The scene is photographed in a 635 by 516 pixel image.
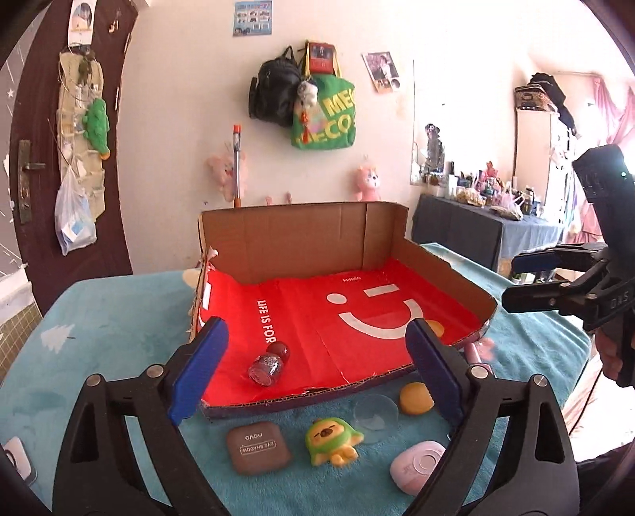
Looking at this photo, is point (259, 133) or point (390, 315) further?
point (259, 133)

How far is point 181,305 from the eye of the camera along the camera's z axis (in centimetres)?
34.5

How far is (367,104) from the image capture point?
1.19m

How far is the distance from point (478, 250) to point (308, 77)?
1.17m

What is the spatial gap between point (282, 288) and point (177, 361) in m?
0.33

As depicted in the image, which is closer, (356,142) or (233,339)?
(233,339)

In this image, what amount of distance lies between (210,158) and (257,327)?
3.500 ft

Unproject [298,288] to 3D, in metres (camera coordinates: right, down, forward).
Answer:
(-0.028, 0.058, 0.405)

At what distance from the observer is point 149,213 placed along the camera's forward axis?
3.617 ft

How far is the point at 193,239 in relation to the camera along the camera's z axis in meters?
1.23

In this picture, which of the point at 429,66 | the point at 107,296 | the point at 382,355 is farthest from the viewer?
the point at 429,66

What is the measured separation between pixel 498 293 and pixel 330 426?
1.431ft

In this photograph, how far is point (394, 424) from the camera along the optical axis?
0.18m

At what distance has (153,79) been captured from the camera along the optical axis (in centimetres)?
82.6

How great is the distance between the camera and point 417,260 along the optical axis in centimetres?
40.8

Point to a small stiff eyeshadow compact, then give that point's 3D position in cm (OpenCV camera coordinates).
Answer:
(259, 447), at (-4.4, 15.4, 14.5)

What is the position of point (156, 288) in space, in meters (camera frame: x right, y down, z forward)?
(-0.296, 0.066, 0.383)

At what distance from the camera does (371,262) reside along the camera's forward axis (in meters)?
0.47
